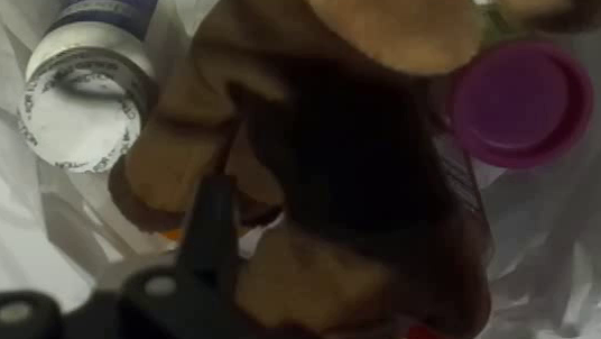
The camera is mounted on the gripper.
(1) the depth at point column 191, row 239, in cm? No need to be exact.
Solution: 13
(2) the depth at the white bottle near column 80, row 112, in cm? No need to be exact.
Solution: 26
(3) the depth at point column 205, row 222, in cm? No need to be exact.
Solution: 14
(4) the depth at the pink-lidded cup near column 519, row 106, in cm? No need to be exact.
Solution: 30
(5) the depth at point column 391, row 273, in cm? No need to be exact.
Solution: 22
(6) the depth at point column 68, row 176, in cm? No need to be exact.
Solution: 29
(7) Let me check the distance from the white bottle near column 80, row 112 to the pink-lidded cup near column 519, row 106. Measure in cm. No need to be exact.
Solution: 15
